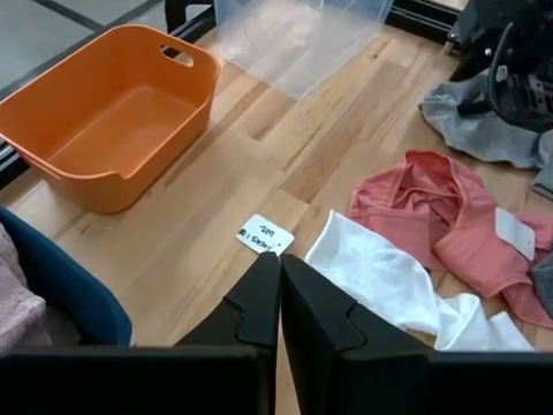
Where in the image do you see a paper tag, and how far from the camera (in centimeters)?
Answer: (265, 235), 37.3 cm
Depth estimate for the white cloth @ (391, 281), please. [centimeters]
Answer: Relative to the camera, the white cloth @ (391, 281) sits at a depth of 34.3 cm.
